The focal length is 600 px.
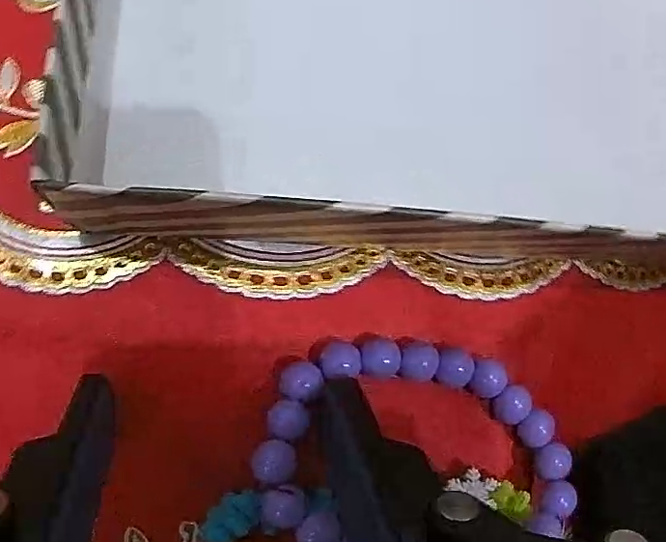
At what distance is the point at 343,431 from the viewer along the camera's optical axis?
0.106 meters

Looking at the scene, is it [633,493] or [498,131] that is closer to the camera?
[633,493]

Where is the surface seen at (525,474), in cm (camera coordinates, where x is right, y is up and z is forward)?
(4.9, -5.0, 13.7)

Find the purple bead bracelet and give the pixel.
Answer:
(418, 365)

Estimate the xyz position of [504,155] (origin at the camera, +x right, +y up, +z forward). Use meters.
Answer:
(0.045, 0.029, 0.149)

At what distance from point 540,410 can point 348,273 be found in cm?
5.7

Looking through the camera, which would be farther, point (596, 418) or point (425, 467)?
point (596, 418)

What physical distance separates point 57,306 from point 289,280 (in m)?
0.053

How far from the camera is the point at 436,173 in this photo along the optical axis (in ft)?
0.473

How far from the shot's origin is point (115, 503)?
118 millimetres

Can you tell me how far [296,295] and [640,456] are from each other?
0.092m

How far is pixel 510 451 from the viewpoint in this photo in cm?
13.9

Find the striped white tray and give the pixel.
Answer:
(562, 229)

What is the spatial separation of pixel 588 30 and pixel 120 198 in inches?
5.93

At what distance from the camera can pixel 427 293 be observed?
0.141 metres

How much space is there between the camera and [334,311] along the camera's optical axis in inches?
5.35

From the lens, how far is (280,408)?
12.6 cm

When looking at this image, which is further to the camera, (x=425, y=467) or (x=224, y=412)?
(x=224, y=412)

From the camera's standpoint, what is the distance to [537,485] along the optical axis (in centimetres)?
13.3
